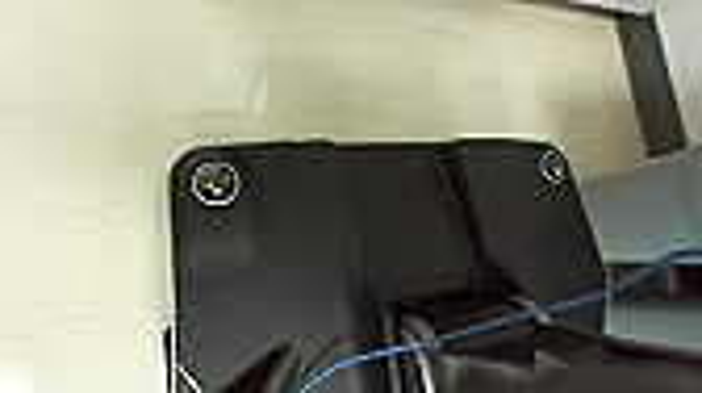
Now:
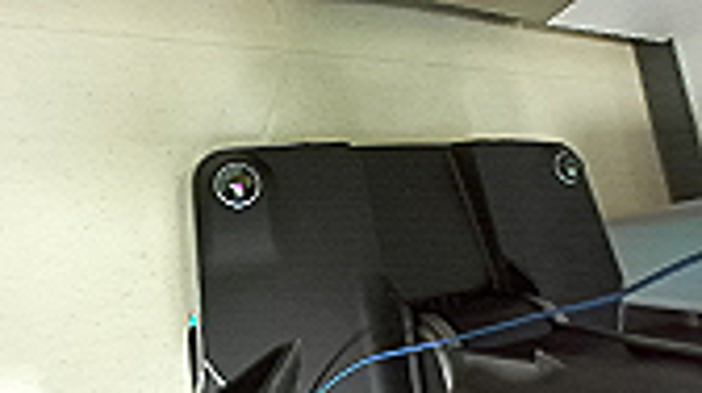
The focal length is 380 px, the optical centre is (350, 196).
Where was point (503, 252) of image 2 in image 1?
[487, 253]
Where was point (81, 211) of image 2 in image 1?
[54, 206]
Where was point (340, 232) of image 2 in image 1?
[322, 231]
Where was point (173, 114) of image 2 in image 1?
[153, 107]
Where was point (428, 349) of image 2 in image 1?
[407, 349]
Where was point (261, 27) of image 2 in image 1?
[246, 18]
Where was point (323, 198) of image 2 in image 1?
[305, 197]
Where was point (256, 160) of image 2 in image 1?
[236, 157]
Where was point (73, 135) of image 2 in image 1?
[46, 127]
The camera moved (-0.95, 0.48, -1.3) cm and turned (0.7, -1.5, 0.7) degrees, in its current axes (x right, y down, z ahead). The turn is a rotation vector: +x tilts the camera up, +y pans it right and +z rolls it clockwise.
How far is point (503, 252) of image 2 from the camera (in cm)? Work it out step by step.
Same point in image 1: (487, 253)
Lens distortion: small
With the camera's turn undone = (487, 253) rotated by (-0.7, 1.5, -0.7) degrees = (499, 257)
Parallax in y = 257 - 252 = 5 px, too small to triangulate
Depth: about 55.0 cm
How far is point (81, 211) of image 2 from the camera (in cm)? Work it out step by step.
Same point in image 1: (54, 206)
Lens distortion: small
With the camera's turn undone = (54, 206) rotated by (-0.7, 1.5, -0.7) degrees = (70, 214)
Parallax in x = 70 - 81 = -11 px
Pixels from centre = 70 - 350 = -280 px
Depth = (focal length * move right - pixels from centre * move ahead) / parallax = (380 * (-0.95) - (-280) * (-1.3)) / (-11) = (-361 - 364) / (-11) = -725 / (-11) = 65.9 cm
